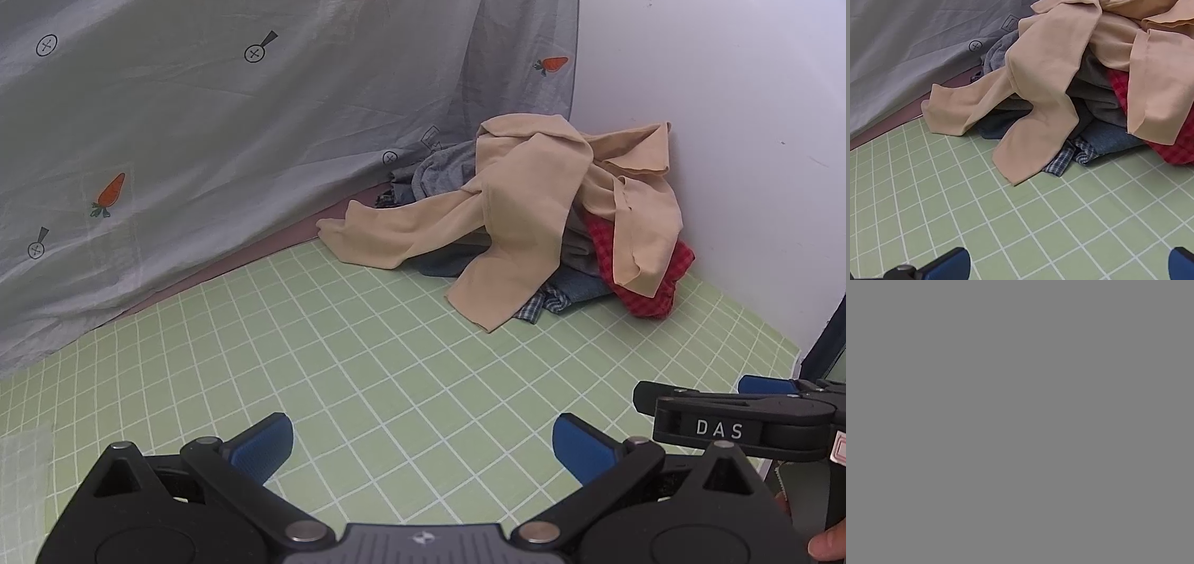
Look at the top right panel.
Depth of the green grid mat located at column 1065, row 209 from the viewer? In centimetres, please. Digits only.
36.4
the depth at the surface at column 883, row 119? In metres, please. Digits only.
0.621
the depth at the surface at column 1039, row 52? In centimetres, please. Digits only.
38.8
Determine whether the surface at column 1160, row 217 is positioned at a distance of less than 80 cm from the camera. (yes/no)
yes
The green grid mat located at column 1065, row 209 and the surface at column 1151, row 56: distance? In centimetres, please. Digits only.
21.9
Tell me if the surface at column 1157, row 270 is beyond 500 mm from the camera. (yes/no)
no
